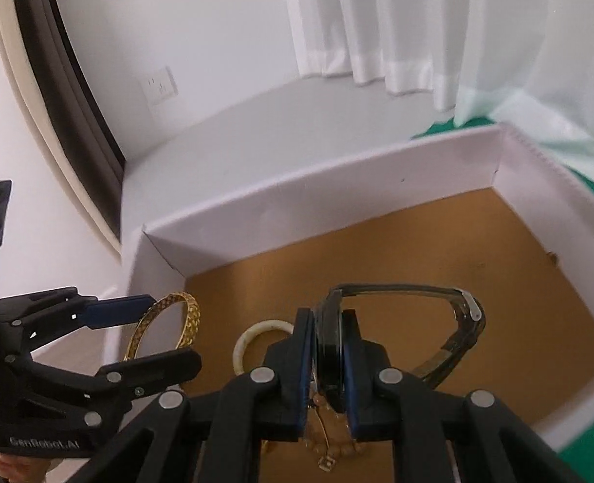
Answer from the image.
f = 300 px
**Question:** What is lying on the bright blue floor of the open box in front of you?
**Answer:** The box's floor is brown, not blue.

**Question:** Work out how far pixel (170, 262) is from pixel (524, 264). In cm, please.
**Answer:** 42.0 cm.

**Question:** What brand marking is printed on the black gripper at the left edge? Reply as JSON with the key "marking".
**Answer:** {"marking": "GenRobot.AI"}

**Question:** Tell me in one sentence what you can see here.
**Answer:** Two black grippers are over an open white box with a brown base, one holding a dark watch-like band and the other a gold bracelet, with a cream ring and a beaded piece inside the box and white curtains behind.

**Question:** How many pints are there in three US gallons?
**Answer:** 24 pints

